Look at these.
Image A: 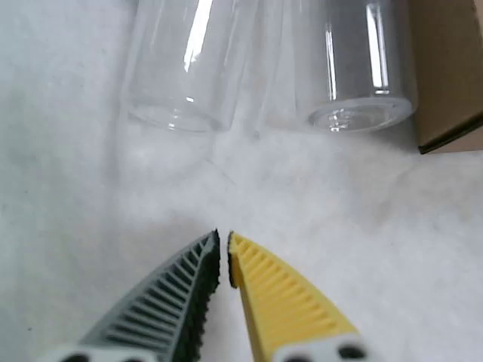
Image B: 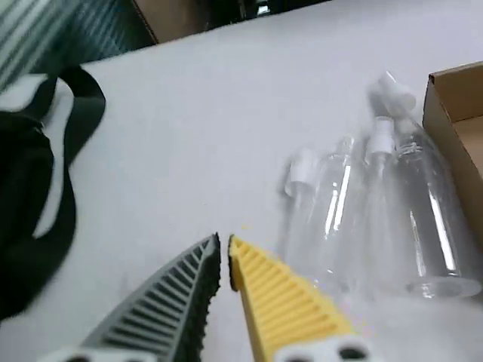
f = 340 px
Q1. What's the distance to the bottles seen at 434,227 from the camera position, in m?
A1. 0.241 m

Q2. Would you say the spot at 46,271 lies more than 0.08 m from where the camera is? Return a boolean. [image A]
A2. true

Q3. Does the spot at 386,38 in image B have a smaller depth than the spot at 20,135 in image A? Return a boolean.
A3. false

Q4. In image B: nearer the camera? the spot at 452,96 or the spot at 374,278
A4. the spot at 374,278

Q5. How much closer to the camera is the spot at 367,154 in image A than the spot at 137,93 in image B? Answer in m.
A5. 0.267 m

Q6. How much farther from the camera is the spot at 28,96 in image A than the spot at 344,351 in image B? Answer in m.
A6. 0.098 m

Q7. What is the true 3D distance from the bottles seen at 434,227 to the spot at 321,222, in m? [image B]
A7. 0.077 m

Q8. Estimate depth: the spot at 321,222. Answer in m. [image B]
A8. 0.261 m

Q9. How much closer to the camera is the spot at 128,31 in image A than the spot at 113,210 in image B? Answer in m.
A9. 0.152 m

